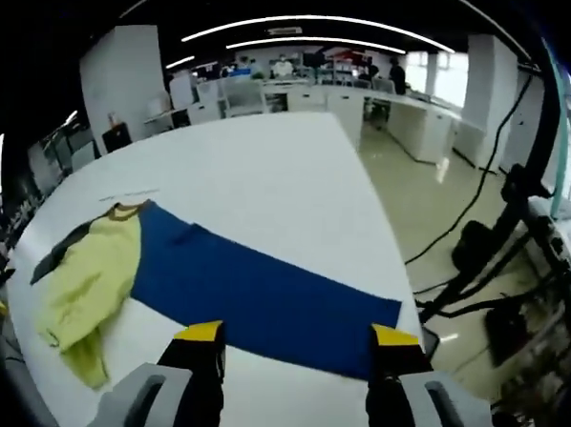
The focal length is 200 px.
The depth of the surface at (368, 312) is 166 mm.
Of the two, the surface at (259, 402) and the surface at (349, 236), the farther is the surface at (349, 236).
Measured from the camera, the surface at (158, 118) is 2313 mm away.
Of the surface at (185, 185) and the surface at (321, 129), the one nearer the lens is the surface at (185, 185).
